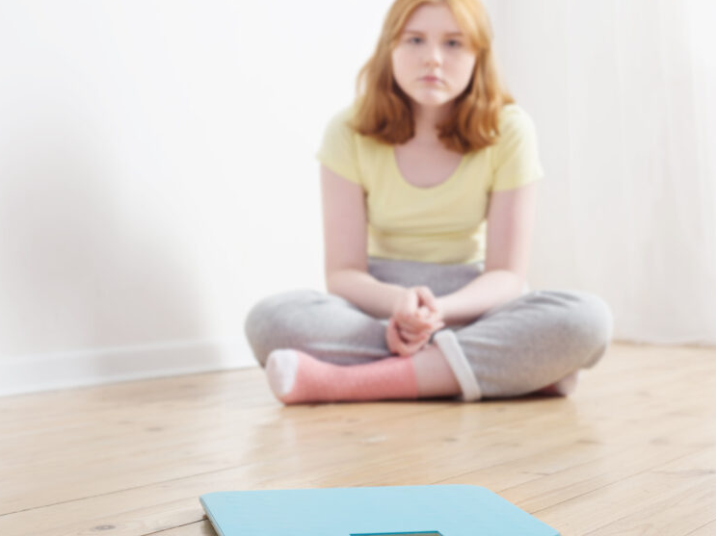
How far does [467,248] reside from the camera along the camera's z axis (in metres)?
1.76

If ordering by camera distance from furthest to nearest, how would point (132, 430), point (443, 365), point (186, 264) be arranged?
point (186, 264)
point (443, 365)
point (132, 430)

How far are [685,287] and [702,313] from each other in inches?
2.6

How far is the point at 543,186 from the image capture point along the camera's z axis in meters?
2.51

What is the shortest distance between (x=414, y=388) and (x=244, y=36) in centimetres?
82

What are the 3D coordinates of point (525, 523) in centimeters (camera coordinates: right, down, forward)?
(12, 19, 78)

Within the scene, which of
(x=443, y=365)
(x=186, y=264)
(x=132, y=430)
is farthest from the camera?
(x=186, y=264)

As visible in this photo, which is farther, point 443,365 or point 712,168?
point 712,168

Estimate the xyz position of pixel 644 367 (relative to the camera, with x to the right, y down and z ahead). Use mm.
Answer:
(512, 178, 1914)

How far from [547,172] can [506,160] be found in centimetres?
79

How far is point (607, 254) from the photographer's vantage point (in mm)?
2375

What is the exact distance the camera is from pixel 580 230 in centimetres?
242

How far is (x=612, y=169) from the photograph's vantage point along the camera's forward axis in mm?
2352

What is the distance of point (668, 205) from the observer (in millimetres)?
2251

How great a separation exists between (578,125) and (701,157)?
0.32m

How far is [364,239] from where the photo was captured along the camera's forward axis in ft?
5.71

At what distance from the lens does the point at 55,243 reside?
5.57 ft

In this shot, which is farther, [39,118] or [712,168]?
[712,168]

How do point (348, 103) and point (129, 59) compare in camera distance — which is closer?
point (129, 59)

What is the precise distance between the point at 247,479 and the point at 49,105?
913 millimetres

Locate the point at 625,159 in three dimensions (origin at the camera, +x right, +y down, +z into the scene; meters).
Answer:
(0.58, -0.24, 2.32)

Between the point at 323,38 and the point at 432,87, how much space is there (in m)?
0.54

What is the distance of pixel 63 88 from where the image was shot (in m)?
1.70
